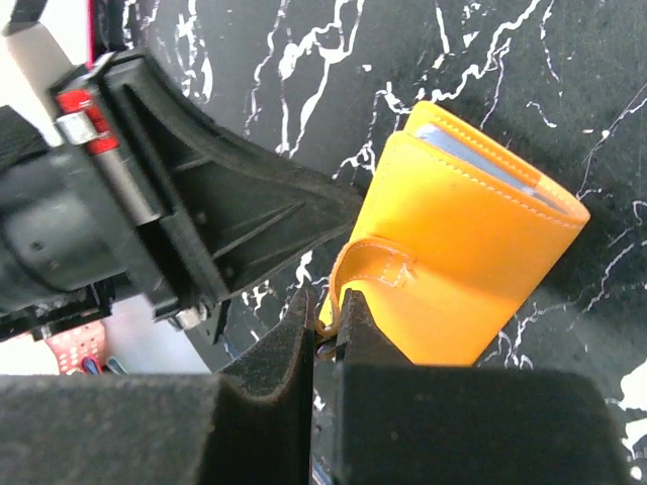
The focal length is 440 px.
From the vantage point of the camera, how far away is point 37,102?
140mm

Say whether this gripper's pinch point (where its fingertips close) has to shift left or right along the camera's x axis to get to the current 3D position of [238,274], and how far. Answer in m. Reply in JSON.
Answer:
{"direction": "left", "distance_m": 0.041}

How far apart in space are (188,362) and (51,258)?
339 mm

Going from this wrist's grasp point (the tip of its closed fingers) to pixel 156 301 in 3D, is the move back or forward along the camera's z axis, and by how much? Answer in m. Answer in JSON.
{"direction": "forward", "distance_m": 0.025}

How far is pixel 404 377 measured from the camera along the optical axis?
3.2 cm

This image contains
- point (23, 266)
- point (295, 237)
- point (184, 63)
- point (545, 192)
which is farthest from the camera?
point (184, 63)

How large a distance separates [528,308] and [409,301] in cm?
4.9

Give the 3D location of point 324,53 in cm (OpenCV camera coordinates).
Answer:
(0.1, -9.4, 21.9)

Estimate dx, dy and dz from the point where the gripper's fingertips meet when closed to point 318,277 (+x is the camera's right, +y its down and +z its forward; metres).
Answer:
(-0.005, 0.002, 0.122)

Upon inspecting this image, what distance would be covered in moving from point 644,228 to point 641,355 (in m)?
0.046

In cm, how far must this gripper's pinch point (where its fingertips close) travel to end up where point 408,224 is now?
4.0

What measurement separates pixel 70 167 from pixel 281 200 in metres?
0.079

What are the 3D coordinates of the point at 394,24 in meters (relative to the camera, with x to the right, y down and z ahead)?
(0.031, -0.092, 0.184)

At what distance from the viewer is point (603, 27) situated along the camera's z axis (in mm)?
129

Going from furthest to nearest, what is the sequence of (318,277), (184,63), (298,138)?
(184,63)
(318,277)
(298,138)

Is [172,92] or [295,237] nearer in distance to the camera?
[172,92]

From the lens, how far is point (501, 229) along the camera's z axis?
5.77 inches

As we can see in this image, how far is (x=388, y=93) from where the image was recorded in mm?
196

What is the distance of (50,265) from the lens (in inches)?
6.70

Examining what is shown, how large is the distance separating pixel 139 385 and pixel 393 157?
0.130 metres

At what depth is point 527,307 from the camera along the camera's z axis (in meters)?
0.173

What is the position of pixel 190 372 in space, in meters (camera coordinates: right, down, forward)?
(-0.144, 0.142, 0.487)

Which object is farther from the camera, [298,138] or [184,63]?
[184,63]

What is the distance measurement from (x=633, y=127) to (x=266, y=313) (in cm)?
25.9

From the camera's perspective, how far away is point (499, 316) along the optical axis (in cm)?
16.5

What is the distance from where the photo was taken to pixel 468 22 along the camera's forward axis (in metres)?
0.161

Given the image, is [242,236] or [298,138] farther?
[298,138]
